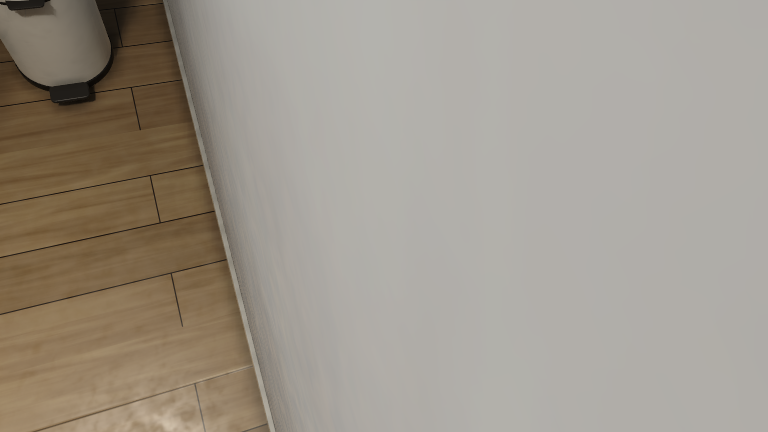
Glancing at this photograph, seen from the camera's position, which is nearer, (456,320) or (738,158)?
(738,158)

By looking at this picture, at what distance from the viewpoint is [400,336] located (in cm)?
17.6

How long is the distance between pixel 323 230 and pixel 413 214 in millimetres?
117

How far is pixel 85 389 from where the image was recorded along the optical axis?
131.5cm

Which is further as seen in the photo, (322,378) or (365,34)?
(322,378)

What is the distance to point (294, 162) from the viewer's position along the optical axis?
0.283m

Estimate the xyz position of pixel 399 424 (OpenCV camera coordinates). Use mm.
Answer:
(5, 73, 202)

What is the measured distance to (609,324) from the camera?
0.079 m

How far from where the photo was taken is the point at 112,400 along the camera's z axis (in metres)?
1.317

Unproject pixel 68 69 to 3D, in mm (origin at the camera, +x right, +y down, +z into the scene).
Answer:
(-819, -380, 1495)

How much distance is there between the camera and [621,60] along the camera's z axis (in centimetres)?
6.6

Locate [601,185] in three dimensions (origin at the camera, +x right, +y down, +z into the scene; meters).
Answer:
(0.028, -0.004, 0.074)

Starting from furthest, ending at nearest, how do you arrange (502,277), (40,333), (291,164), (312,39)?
(40,333) → (291,164) → (312,39) → (502,277)

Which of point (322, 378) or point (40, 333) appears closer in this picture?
point (322, 378)

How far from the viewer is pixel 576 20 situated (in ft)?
0.233

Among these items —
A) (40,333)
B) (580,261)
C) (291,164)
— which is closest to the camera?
(580,261)

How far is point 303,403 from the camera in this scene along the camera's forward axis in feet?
1.715

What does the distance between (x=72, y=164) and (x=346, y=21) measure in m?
1.570

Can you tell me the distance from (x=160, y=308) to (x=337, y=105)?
4.477 ft

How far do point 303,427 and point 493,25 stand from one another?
1.828 ft

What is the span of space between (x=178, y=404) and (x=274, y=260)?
3.370 ft

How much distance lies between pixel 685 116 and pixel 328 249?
0.202 meters

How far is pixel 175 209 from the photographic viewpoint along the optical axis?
151.3 cm
